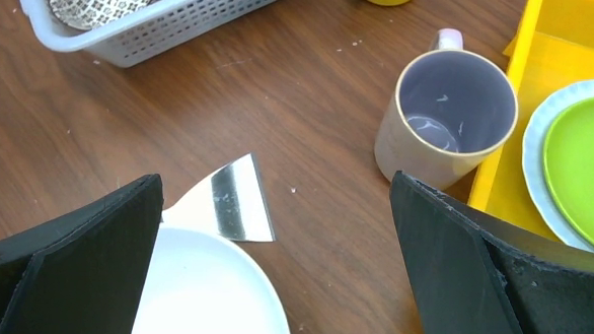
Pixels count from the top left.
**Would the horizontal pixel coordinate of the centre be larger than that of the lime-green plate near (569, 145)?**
no

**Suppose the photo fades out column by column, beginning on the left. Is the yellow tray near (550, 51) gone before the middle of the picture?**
no

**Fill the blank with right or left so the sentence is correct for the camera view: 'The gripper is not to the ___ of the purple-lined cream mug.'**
right

